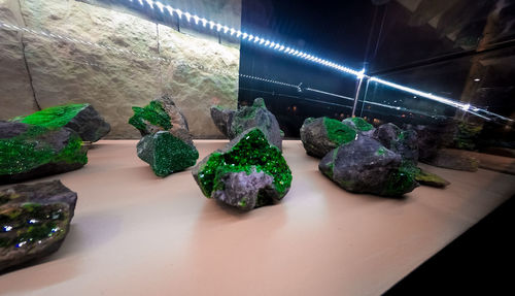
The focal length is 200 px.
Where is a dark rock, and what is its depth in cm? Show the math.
Location: (368, 168)
Edges: (322, 158), (417, 184)
Span in the image = √((417 - 322)² + (184 - 158)²) = 98 px
Physical span ≈ 12.0 cm
Depth = focal length × physical span / span in the image = 200 × 12.0 / 98 = 24.5 cm
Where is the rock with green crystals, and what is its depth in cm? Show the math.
Location: (245, 172)
Edges: (194, 176), (288, 168)
Span in the image = √((288 - 194)² + (176 - 168)²) = 94 px
Physical span ≈ 9.6 cm
Depth = focal length × physical span / span in the image = 200 × 9.6 / 94 = 20.4 cm
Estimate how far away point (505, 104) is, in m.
0.279
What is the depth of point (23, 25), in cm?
33.7
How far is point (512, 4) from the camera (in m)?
0.268
